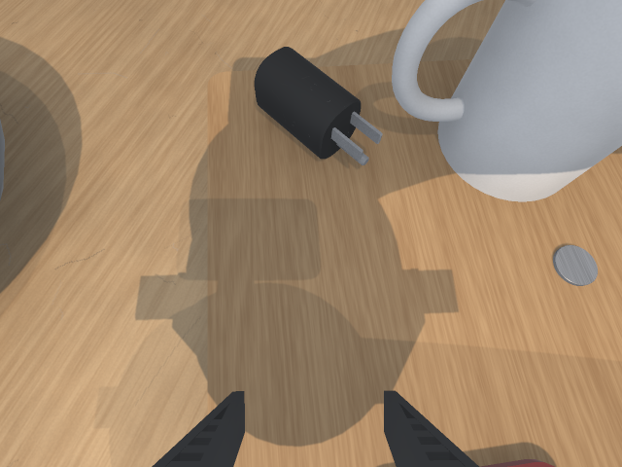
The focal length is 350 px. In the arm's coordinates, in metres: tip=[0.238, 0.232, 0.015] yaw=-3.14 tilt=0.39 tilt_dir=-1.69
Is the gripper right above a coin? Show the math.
Coin: at (575, 266)
Going straight down, the gripper lands at: (312, 408)
Error right in the picture ≈ 0.117 m
Error up in the picture ≈ 0.057 m
Picture right, in the arm's axes = (cos(yaw), sin(yaw)) = (cos(-3.14), sin(-3.14)) = (-1.000, -0.002)
Picture up, in the arm's axes = (-sin(yaw), cos(yaw)) = (0.002, -1.000)
Move = error right · picture right + error up · picture up = 0.117 · (-1.000, -0.002) + 0.057 · (0.002, -1.000) = (-0.117, -0.057) m
New position = tip + move = (0.238, 0.232) + (-0.117, -0.057) = (0.121, 0.175) m
Length of the move = √((-0.117)² + (-0.057)²) = 0.130 m
Lined up (within 0.02 m)? 0.130 ≥ 0.02, so no
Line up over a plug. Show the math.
Plug: at (311, 105)
Going straight down, the gripper lands at: (312, 408)
Error right in the picture ≈ -0.002 m
Error up in the picture ≈ 0.118 m
Picture right, in the arm's axes = (cos(yaw), sin(yaw)) = (cos(-3.14), sin(-3.14)) = (-1.000, -0.002)
Picture up, in the arm's axes = (-sin(yaw), cos(yaw)) = (0.002, -1.000)
Move = error right · picture right + error up · picture up = -0.002 · (-1.000, -0.002) + 0.118 · (0.002, -1.000) = (0.002, -0.118) m
New position = tip + move = (0.238, 0.232) + (0.002, -0.118) = (0.240, 0.114) m
Length of the move = √(0.002² + (-0.118)²) = 0.118 m
Lined up already (within 0.02 m)? 0.118 ≥ 0.02, so no
